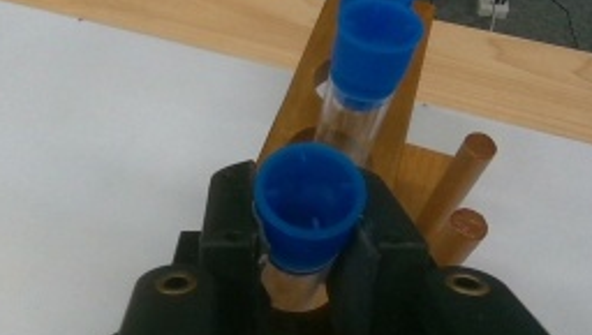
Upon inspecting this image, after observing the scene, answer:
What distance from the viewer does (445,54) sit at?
317 millimetres

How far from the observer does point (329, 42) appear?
156 mm

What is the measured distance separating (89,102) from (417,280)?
0.216 m

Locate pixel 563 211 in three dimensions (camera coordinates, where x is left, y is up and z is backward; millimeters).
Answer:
(-115, -19, -232)

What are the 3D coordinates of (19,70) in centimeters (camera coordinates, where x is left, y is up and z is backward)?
(14.9, 5.3, -25.7)

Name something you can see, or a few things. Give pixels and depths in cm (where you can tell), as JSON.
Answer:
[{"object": "blue-capped tube", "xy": [308, 206], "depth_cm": 8.9}, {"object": "wooden rack", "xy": [391, 132]}]

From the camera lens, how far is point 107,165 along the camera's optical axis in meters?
0.225

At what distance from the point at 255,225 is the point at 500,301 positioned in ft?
0.120

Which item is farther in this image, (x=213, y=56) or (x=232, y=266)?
(x=213, y=56)

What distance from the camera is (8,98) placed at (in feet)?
0.805

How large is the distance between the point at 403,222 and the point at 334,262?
0.016 meters

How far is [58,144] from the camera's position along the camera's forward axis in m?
0.230

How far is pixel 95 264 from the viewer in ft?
0.643

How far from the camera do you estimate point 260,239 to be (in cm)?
8.1

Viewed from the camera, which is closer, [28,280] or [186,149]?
[28,280]

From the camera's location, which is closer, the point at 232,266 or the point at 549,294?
the point at 232,266

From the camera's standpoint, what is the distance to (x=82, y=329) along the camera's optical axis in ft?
0.590

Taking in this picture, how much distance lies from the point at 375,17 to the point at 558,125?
0.733 feet
